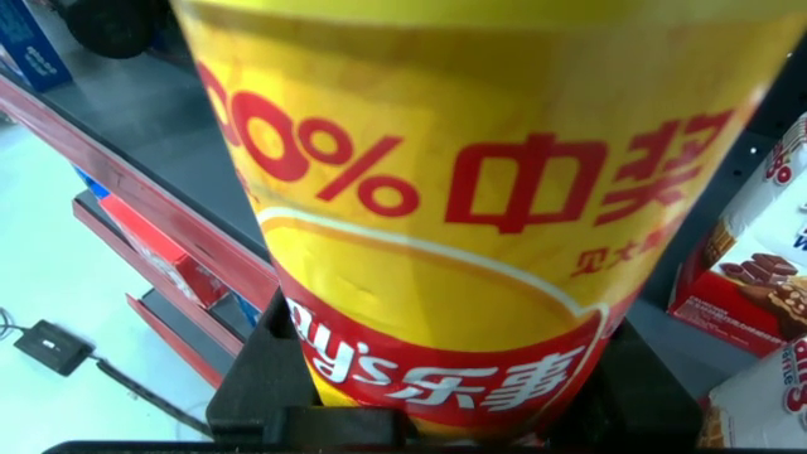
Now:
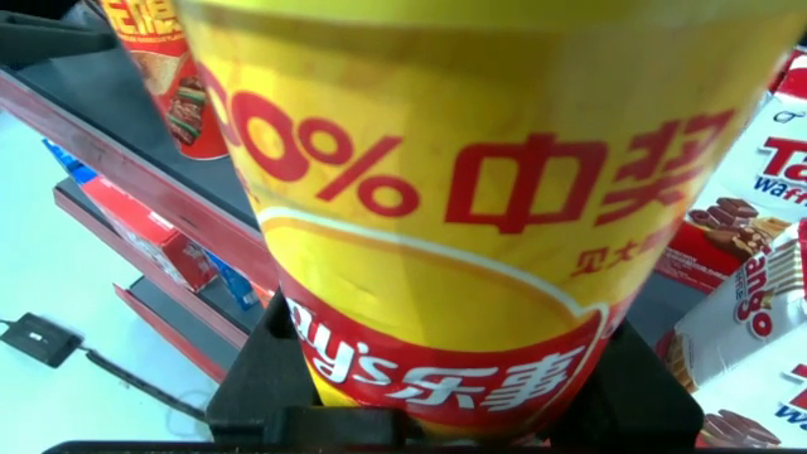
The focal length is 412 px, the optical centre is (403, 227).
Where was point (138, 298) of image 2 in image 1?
[149, 309]
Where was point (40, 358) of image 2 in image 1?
[52, 366]
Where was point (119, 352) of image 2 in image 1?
[129, 362]
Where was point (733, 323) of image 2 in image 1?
[783, 413]
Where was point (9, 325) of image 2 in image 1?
[23, 332]
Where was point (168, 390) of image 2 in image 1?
[175, 402]
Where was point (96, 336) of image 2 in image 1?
[107, 345]
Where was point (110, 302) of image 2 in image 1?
[122, 312]
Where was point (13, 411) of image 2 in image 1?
[23, 419]
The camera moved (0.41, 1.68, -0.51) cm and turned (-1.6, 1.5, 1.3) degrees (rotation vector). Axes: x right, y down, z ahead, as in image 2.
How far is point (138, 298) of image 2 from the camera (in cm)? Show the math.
Match in image 1: (149, 309)
Lens distortion: small
With the camera's turn undone = (149, 309) rotated by (1.6, -1.5, -1.3) degrees = (137, 304)
Parallax in y = 304 - 298 = 6 px, too small to triangulate
Estimated depth: about 101.7 cm
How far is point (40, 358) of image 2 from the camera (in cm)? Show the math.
Match in image 1: (52, 366)
Lens distortion: small
With the camera's turn undone = (52, 366) rotated by (1.6, -1.5, -1.3) degrees = (40, 364)
Parallax in y = 364 - 358 = 6 px, too small to triangulate
Estimated depth: about 106.7 cm
